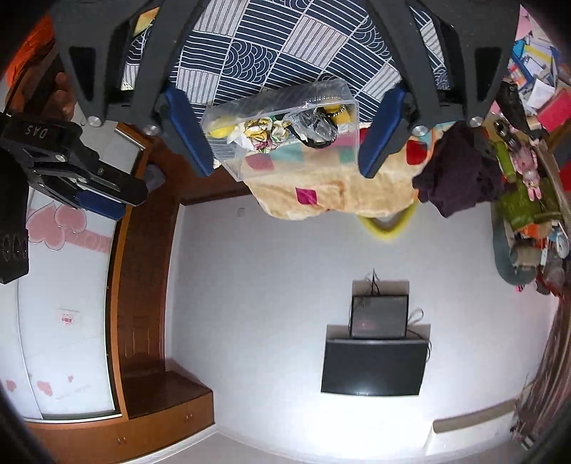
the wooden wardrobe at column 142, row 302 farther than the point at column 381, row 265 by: 1.1 ft.
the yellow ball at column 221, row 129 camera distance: 1.1 ft.
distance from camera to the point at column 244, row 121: 1.0 ft.
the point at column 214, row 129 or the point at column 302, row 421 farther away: The point at column 302, row 421.
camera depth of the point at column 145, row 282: 6.0 ft.
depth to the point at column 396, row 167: 2.1 ft.
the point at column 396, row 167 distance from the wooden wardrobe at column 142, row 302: 7.6 ft.
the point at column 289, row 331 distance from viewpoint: 5.1 ft.
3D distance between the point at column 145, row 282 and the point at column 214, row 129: 6.9 ft.
